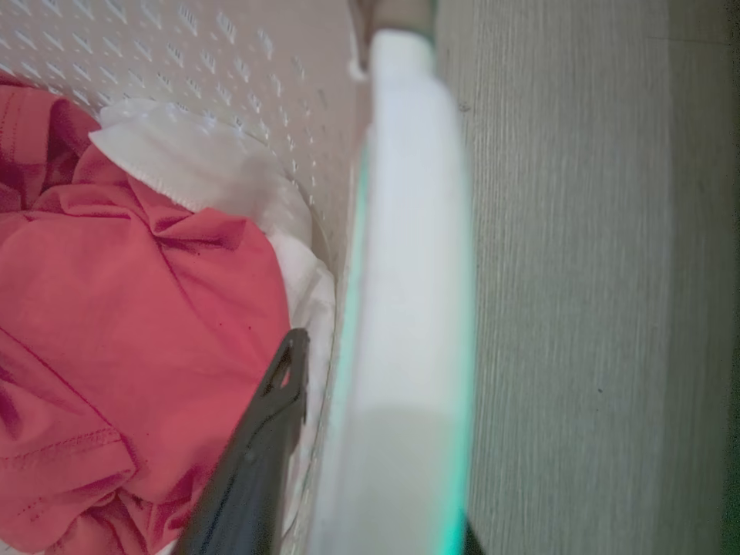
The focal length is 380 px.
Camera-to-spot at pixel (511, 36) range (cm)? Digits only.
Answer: 23.2
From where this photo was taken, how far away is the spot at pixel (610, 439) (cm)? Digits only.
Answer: 20.5
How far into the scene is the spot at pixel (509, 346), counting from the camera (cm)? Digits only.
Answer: 21.2
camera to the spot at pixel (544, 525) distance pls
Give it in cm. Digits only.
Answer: 20.1
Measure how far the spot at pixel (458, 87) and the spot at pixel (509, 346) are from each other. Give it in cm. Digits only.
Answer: 15.1
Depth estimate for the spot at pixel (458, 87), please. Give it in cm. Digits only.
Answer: 23.0
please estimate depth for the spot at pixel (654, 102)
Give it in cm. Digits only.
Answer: 22.4
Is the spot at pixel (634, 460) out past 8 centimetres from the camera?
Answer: yes
